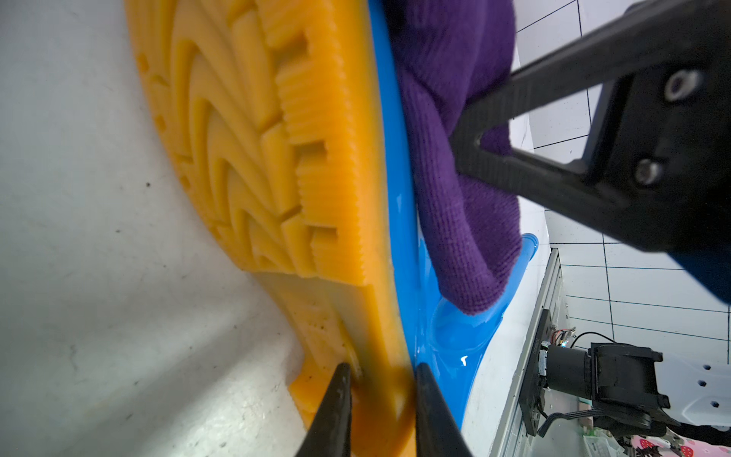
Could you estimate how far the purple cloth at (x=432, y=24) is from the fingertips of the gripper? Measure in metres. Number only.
0.101
